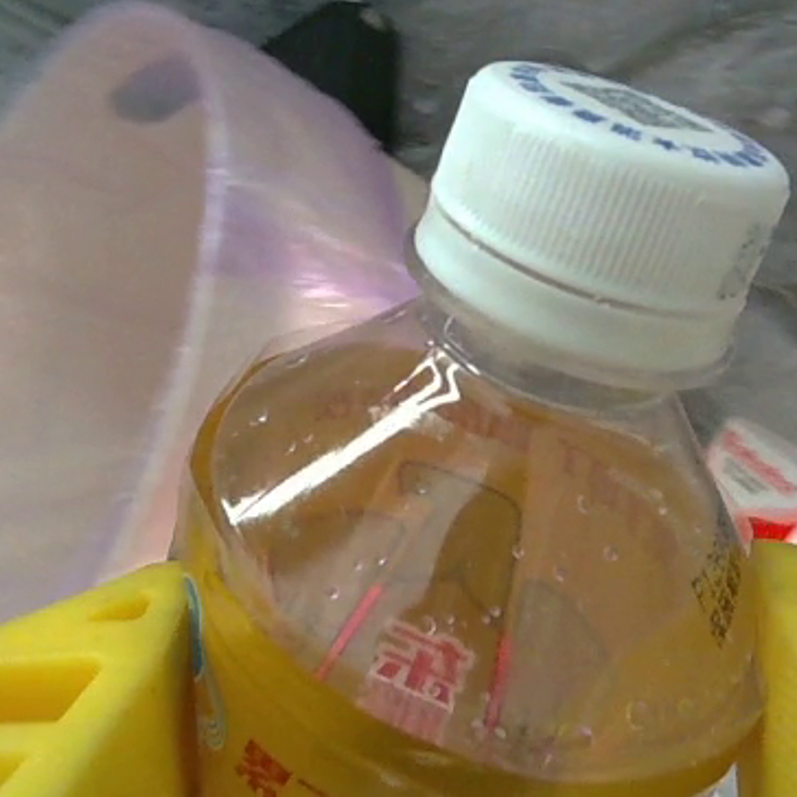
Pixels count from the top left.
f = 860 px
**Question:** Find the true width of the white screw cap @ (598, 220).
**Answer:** 0.030 m.

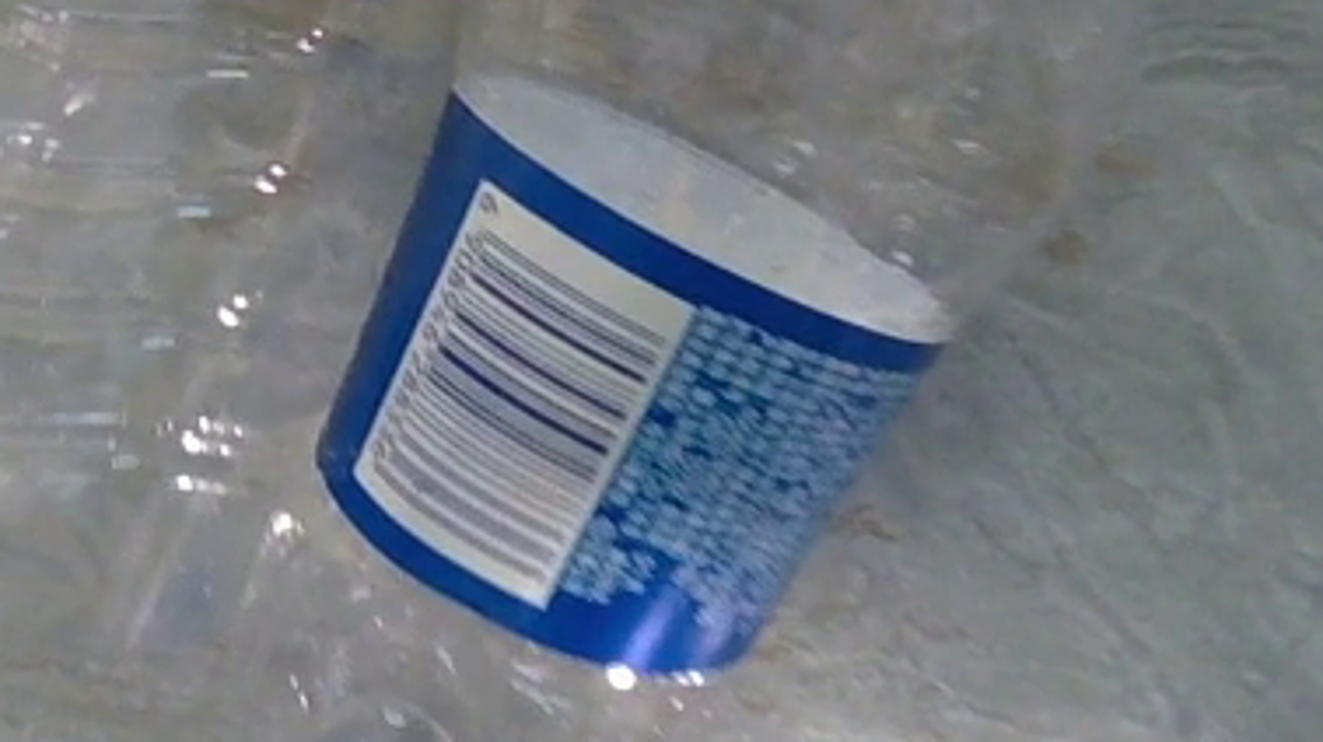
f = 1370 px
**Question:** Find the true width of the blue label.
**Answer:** 0.050 m.

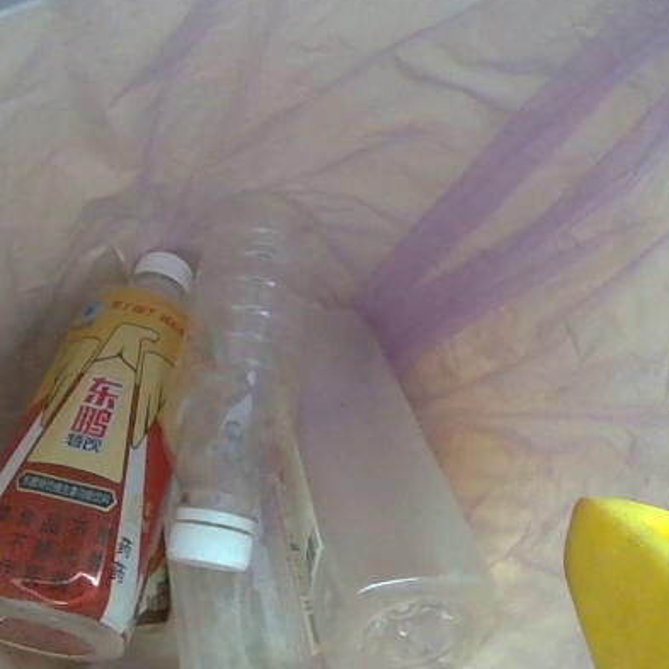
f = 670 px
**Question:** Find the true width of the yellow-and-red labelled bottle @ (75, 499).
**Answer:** 0.059 m.

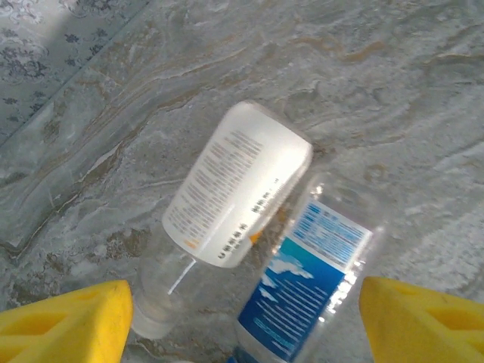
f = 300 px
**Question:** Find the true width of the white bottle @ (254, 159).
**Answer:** 0.061 m.

